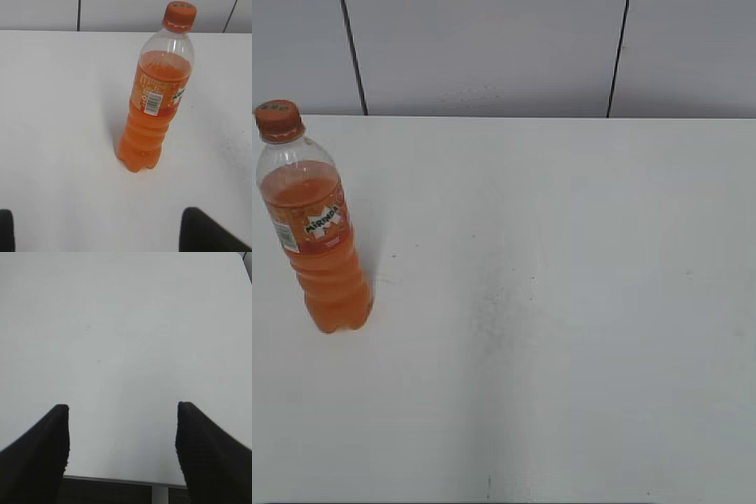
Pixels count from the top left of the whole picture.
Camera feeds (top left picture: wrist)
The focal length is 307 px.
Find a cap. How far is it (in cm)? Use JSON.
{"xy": [180, 15], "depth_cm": 25.7}
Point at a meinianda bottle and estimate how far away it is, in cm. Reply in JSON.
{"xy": [150, 109], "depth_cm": 31.2}
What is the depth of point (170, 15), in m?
0.263
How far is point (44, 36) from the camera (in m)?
0.579
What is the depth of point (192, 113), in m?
0.456
